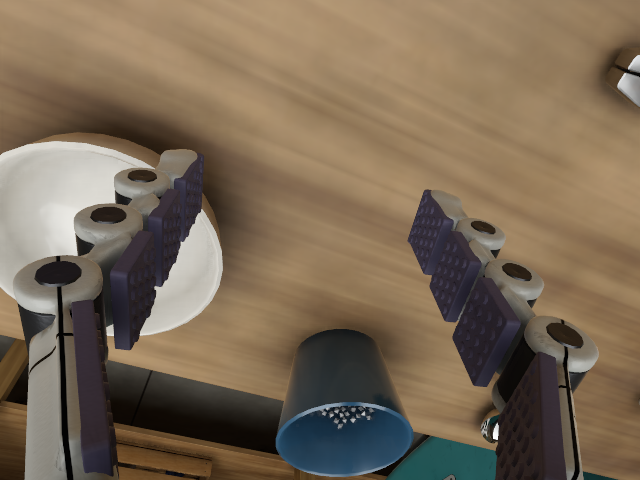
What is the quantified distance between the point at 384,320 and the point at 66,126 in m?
0.205

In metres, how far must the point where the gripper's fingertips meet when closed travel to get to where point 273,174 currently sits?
0.076

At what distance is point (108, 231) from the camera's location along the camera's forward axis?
0.329ft

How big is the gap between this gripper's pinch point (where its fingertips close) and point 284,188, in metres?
0.078

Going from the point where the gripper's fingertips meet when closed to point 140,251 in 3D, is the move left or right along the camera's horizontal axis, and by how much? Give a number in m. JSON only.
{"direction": "left", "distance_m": 0.037}

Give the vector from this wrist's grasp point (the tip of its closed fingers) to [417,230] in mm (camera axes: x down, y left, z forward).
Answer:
(4, -38, 12)

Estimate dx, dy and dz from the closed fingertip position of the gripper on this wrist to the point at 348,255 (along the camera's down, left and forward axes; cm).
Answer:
(1.6, -1.8, 10.1)

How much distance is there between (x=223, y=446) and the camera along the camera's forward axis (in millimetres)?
1510

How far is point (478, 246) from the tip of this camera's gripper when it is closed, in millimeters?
54

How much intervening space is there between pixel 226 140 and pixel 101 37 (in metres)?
0.063

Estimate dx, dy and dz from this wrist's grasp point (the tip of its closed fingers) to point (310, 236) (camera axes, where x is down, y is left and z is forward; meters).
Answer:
(0.006, 0.003, 0.092)

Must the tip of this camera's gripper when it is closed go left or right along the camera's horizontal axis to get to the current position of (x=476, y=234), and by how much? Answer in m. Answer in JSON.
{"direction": "right", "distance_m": 0.050}

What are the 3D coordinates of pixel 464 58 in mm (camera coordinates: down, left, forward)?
(-77, -62, 189)

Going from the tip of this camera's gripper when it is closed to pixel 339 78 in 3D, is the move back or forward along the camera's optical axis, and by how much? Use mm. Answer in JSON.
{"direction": "forward", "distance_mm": 43}

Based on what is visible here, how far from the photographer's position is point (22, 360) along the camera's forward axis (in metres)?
1.420

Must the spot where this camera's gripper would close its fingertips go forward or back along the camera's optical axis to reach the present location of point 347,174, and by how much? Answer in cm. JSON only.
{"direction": "forward", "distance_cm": 7.1}

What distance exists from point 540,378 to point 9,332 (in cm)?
30.7

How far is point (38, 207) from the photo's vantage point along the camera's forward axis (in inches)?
8.46

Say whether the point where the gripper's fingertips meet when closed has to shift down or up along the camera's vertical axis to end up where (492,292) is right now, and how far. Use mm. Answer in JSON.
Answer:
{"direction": "down", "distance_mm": 20}

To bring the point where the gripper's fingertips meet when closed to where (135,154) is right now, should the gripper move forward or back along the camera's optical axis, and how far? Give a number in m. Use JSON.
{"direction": "forward", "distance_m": 0.027}
